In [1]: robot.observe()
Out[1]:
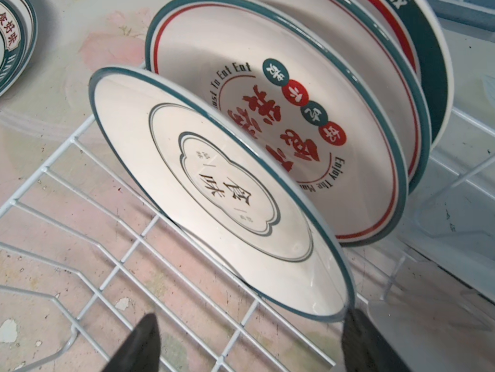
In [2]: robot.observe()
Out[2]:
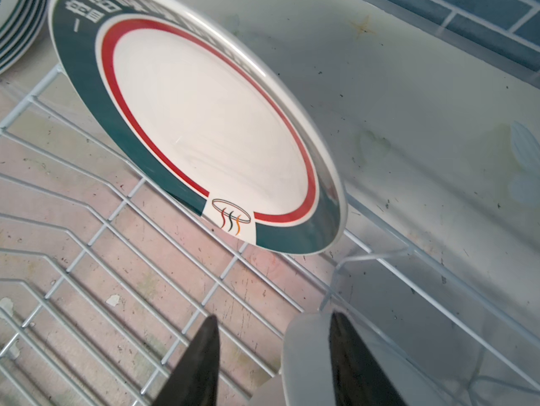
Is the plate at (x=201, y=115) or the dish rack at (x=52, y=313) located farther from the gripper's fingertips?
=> dish rack
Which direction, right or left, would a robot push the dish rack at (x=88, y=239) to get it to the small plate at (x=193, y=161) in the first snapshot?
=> right
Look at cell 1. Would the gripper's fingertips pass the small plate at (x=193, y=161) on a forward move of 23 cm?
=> Yes.
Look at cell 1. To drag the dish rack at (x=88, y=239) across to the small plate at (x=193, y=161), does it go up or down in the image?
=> up
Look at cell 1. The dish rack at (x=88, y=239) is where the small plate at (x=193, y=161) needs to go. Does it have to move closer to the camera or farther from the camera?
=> farther
